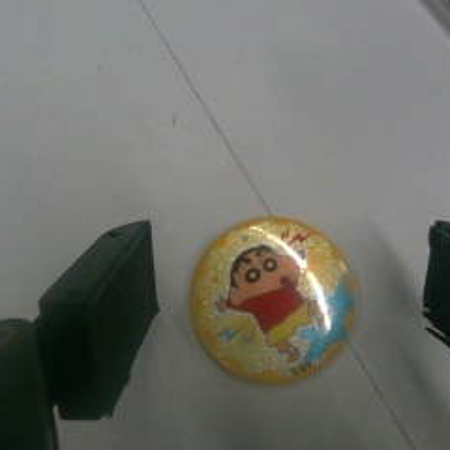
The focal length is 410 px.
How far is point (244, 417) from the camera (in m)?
0.106
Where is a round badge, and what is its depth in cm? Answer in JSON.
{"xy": [272, 289], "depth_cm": 10.9}
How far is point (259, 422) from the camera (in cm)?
10.6
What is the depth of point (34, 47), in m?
0.141
